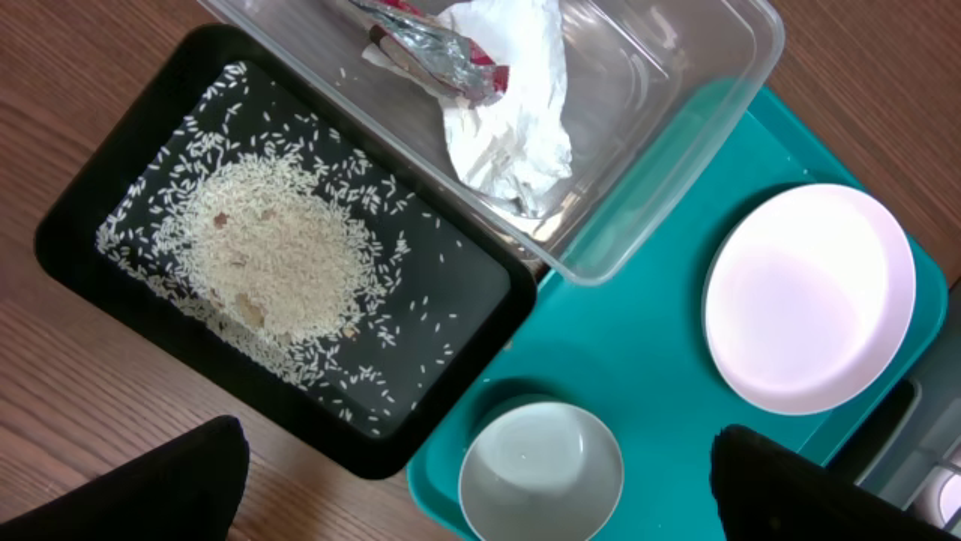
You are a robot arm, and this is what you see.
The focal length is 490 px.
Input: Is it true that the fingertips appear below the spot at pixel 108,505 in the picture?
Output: no
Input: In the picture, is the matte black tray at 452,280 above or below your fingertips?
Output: above
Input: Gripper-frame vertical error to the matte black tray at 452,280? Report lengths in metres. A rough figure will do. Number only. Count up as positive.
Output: -0.09
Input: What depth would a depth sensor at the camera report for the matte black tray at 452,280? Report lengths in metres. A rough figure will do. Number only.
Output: 0.36
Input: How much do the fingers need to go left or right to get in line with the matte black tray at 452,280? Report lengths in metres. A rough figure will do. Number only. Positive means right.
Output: -0.02
